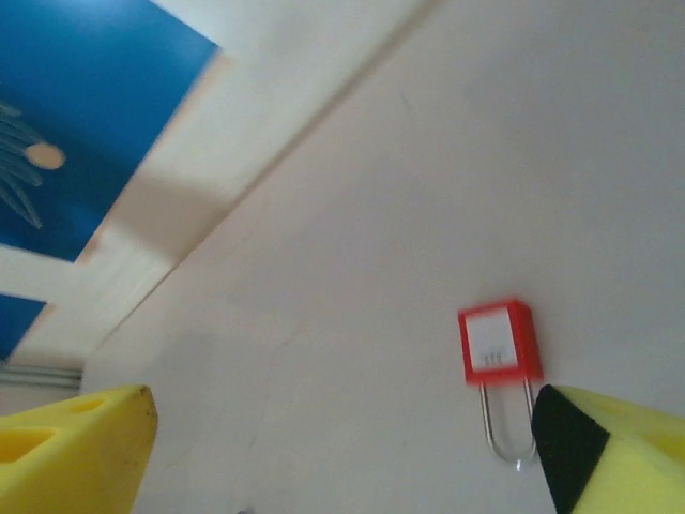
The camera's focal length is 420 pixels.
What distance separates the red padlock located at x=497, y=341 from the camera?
It's 24.0 cm away.
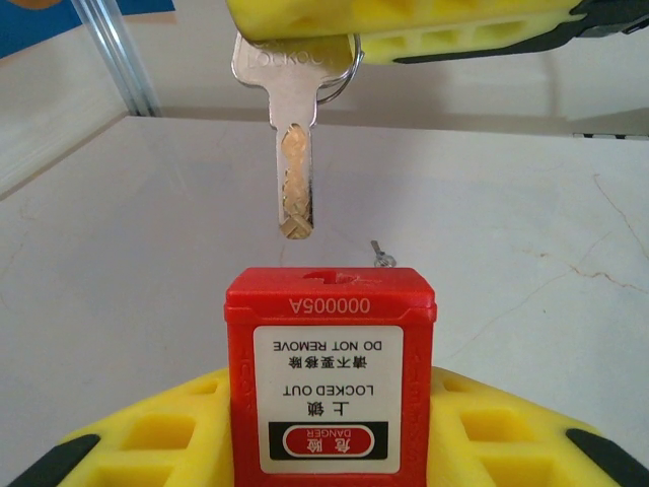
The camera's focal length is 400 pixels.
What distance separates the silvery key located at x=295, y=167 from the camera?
It's 8.0 cm away.
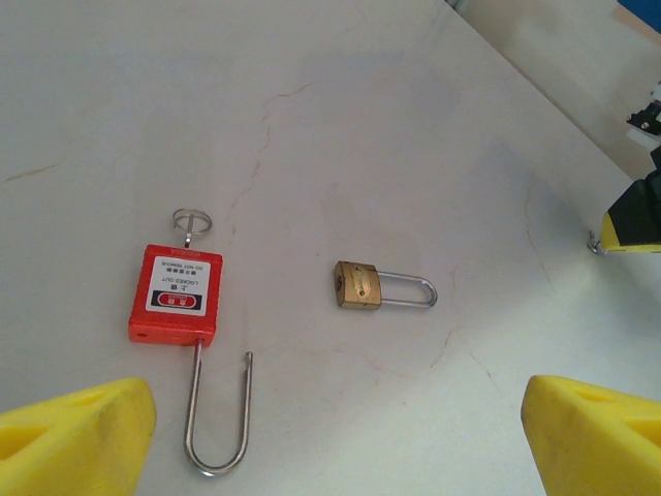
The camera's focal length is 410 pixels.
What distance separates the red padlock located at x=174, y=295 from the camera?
It's 19.5 cm away.
